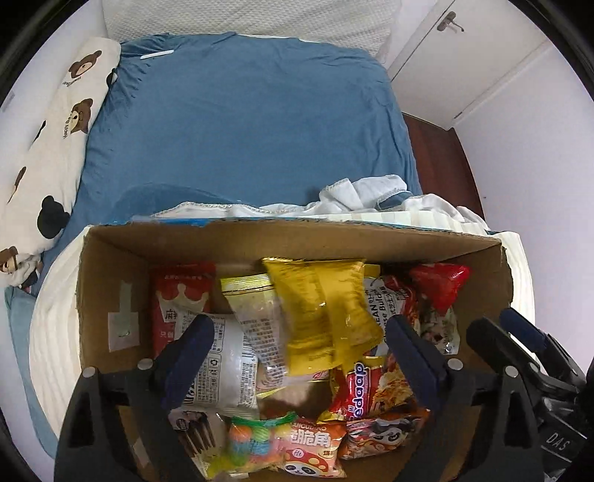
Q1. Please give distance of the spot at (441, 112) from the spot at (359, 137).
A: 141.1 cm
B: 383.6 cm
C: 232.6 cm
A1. A

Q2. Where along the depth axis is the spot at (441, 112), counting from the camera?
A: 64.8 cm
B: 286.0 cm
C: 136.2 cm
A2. C

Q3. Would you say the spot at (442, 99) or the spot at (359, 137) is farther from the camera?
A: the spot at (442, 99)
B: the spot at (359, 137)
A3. A

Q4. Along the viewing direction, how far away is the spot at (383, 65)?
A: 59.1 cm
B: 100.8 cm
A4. B

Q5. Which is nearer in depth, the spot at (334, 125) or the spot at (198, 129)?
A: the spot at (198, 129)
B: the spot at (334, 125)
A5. A

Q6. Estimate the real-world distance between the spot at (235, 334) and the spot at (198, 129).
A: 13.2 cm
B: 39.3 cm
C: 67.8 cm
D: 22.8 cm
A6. C

